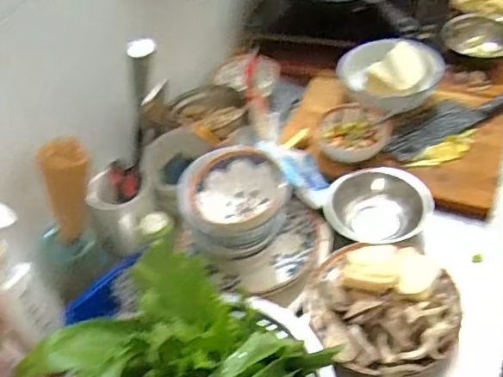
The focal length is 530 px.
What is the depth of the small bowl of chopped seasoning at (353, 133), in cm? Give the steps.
Opposite edges: (315, 132), (391, 132)
Real size: about 12.4 cm
Size in the image = 391 - 315 = 76 px
Distance from the camera = focal length * real size / size in the image = 530 * 12.4 / 76 = 86.5 cm
